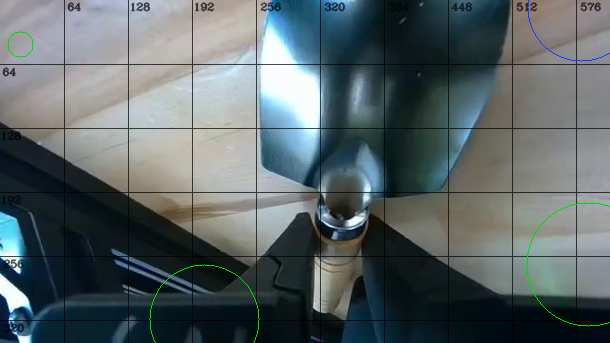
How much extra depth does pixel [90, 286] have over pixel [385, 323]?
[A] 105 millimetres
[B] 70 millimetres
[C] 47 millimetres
[C] 47 millimetres
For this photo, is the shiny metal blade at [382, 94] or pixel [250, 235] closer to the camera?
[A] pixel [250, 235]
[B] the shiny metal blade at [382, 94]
[B] the shiny metal blade at [382, 94]
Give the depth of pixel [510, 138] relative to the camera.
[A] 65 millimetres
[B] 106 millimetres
[A] 65 millimetres
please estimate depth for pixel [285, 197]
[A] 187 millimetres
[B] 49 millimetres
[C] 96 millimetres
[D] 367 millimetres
[C] 96 millimetres
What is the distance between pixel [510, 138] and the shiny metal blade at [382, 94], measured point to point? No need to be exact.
29 millimetres.
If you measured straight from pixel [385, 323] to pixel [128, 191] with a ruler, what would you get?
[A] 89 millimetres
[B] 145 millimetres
[A] 89 millimetres
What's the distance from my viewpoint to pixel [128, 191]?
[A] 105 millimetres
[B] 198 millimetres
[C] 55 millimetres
[A] 105 millimetres
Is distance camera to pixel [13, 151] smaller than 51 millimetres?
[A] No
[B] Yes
[A] No
